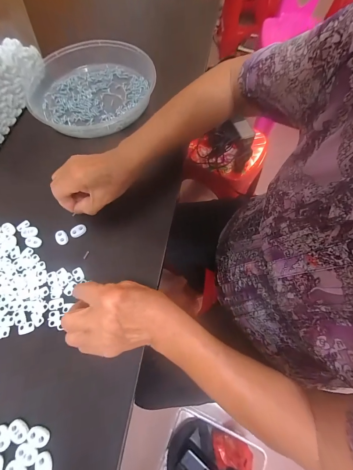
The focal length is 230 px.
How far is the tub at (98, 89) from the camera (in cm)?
43.4
